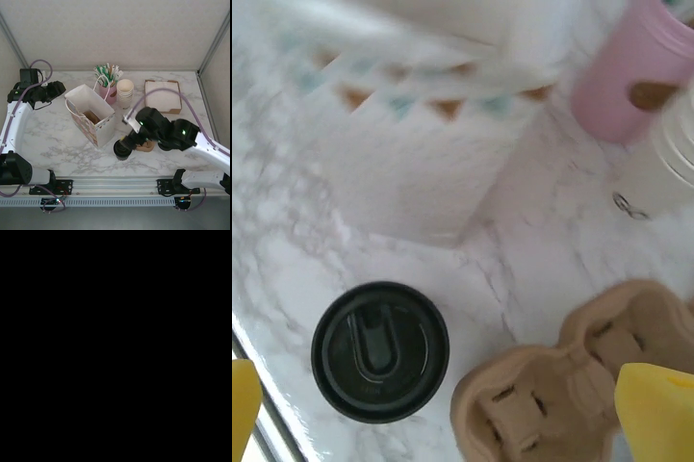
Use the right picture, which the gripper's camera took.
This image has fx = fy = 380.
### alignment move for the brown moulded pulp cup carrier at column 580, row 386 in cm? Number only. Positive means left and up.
(-10.5, -15.0)

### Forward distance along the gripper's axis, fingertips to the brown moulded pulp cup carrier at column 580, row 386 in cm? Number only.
13.4

